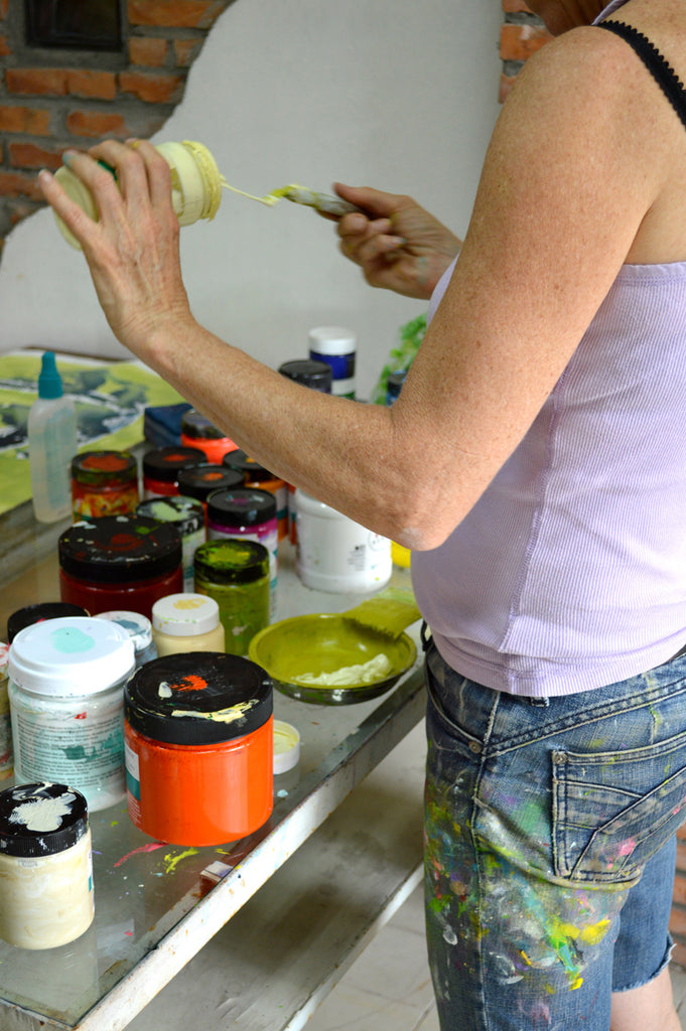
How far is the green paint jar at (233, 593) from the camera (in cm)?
104.0
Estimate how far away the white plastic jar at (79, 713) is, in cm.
76.2
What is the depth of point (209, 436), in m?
1.398
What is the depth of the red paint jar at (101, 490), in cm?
123.1
